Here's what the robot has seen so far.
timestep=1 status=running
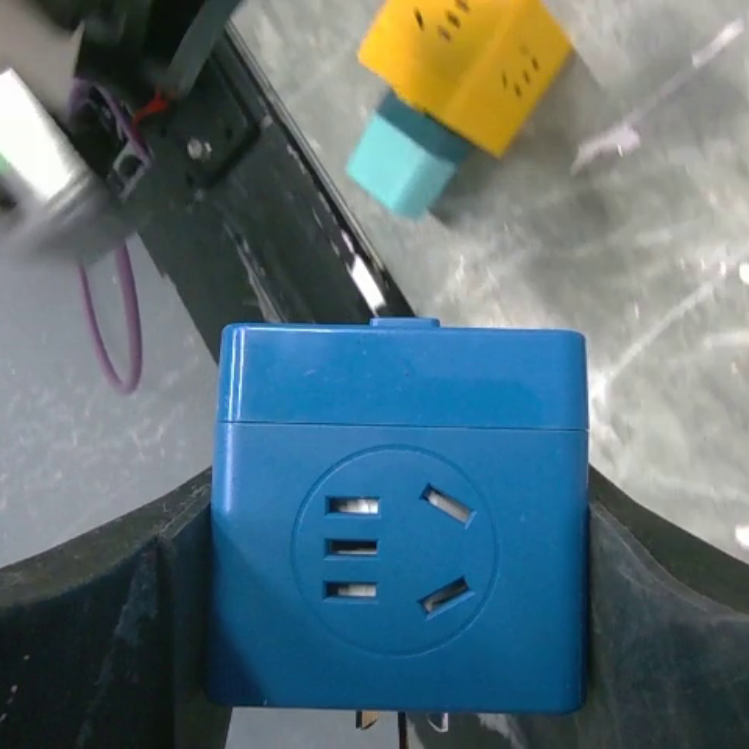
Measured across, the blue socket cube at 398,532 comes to 58 millimeters.
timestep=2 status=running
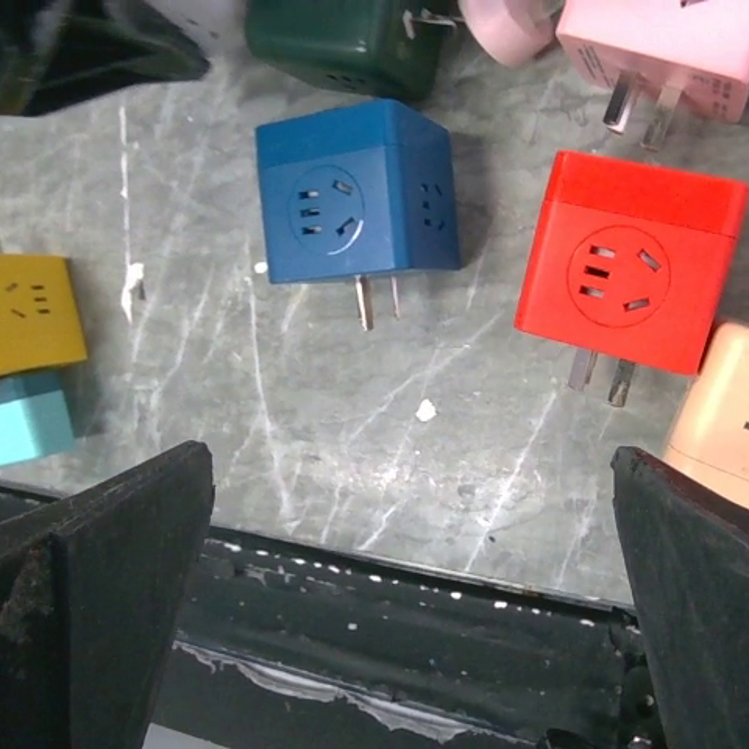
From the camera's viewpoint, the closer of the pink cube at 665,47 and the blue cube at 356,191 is the pink cube.
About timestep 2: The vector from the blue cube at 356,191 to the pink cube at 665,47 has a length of 107 millimeters.
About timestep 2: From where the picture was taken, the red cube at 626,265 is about 206 millimeters away.
